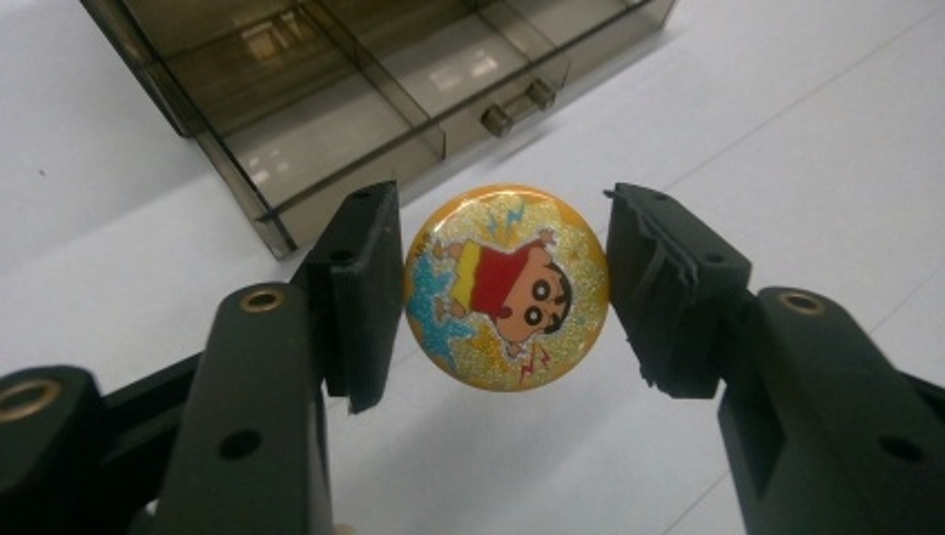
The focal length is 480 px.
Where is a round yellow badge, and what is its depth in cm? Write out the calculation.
Location: (507, 261)
Opposite edges: (507, 186), (507, 391)
Apparent span = 391 − 186 = 205 px
Actual span ≈ 4.5 cm
Depth = focal length × actual span / apparent span = 480 × 4.5 / 205 = 10.5 cm
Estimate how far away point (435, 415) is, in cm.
16.1
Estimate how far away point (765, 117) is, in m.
0.23
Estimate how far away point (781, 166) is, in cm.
22.2
